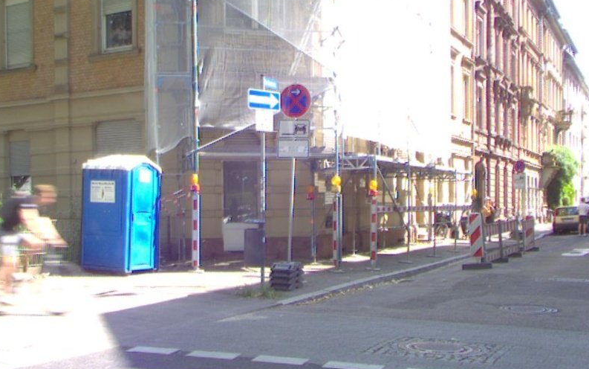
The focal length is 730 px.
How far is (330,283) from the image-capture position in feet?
45.7

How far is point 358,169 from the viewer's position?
19719mm

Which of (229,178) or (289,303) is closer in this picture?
(289,303)

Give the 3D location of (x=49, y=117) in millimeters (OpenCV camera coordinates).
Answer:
(-6679, -1761, 19331)

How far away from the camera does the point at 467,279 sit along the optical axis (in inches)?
631

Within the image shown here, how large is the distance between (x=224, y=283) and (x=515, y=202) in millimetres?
37543

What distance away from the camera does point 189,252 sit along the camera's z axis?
57.1 feet

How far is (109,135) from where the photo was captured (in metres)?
18.5

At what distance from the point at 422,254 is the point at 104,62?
1065 cm

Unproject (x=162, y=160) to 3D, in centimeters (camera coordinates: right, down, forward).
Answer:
(-322, -57, 1746)

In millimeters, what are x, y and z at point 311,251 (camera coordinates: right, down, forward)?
(385, 1597, 18273)

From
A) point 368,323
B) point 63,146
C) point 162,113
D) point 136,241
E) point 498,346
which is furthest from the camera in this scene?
point 63,146

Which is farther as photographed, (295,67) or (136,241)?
(295,67)

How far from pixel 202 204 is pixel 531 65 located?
4178 centimetres

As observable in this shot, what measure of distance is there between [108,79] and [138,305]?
949 cm

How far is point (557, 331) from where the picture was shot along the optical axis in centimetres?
896

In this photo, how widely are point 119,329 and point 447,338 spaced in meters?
3.72

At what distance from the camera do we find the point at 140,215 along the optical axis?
46.4 feet

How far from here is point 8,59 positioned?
2029 centimetres

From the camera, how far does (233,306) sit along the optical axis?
10618 mm

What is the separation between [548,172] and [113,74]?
46078 mm

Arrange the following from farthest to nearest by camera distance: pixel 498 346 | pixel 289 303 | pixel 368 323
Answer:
1. pixel 289 303
2. pixel 368 323
3. pixel 498 346

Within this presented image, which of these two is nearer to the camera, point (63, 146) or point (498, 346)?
point (498, 346)
